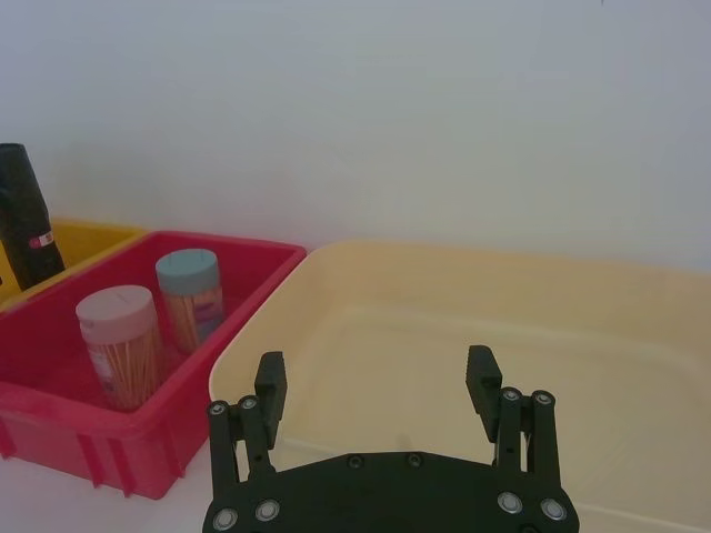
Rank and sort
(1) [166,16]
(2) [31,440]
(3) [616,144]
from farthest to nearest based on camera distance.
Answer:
(1) [166,16]
(3) [616,144]
(2) [31,440]

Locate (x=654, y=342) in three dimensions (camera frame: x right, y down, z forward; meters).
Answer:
(0.255, 0.065, 0.371)

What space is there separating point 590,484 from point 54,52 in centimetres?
58.1

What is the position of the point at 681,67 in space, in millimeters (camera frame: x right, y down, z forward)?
(226, -140, 302)

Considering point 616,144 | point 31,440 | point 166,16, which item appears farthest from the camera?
point 166,16

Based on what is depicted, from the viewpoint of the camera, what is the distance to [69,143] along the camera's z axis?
1.518 feet

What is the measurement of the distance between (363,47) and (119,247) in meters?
0.296

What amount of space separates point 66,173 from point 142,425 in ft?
1.236

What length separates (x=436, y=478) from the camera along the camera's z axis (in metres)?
0.106

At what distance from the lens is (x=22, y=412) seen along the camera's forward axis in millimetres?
236

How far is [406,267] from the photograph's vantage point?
1.335 feet

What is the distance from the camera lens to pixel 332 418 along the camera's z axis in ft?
1.037

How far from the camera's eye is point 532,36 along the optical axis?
0.321 meters

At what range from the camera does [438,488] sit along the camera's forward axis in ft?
0.340

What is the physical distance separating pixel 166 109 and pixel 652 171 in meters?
0.432

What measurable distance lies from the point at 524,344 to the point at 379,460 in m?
0.306

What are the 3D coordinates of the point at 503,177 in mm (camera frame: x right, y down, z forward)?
(125, -77, 373)

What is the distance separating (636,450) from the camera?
0.944ft

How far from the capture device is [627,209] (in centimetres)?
35.4

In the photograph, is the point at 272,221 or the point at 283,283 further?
the point at 272,221

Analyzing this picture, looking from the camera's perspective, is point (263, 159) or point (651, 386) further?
point (263, 159)

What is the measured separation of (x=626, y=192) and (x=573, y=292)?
9.3 centimetres
